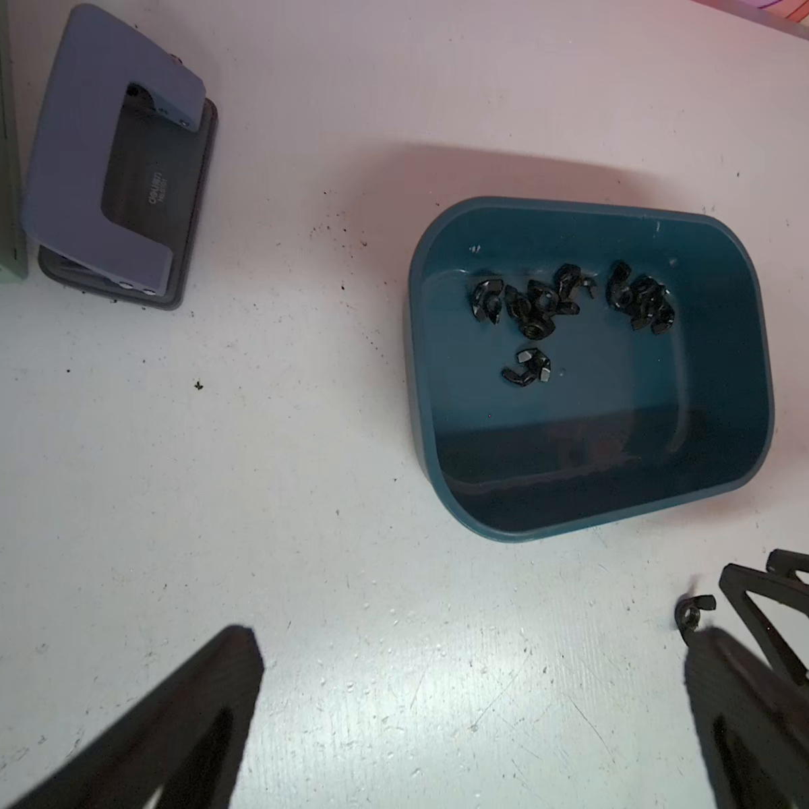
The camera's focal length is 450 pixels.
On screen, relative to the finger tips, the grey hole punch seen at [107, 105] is higher.
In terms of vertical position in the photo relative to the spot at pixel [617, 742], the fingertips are further up.
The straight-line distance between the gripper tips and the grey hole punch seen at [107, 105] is 23.9 cm.
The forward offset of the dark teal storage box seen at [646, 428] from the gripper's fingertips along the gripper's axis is 23.3 cm.
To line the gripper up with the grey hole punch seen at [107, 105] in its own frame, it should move 15.0 cm left and 10.5 cm up.
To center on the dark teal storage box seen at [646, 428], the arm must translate right.
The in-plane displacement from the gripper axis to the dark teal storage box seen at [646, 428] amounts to 13.3 cm right and 8.5 cm down.
